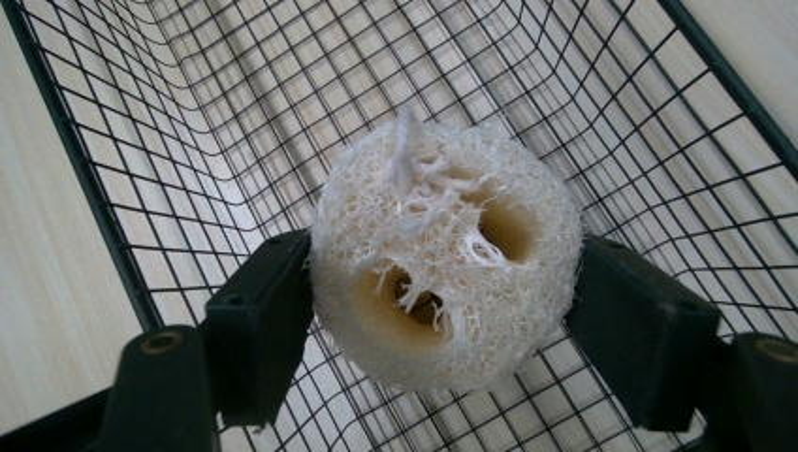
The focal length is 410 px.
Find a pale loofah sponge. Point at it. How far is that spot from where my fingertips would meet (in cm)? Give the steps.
Where the fingertips would meet: at (430, 249), depth: about 11.2 cm
Pale loofah sponge: at (446, 226), depth: about 7.6 cm
Ahead = object depth - fingertip depth = 7.6 - 11.2 = -3.6 cm
Right of the fingertips: about 0.0 cm
Down from the fingertips: about -0.6 cm
Straight-line distance = sqrt(ahead^2 + right^2 + down^2) = sqrt((-3.6)^2 + 0.0^2 + (-0.6)^2) = 3.6 cm
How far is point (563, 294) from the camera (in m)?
0.083
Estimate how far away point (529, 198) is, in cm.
7.8
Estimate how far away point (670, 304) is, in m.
0.065
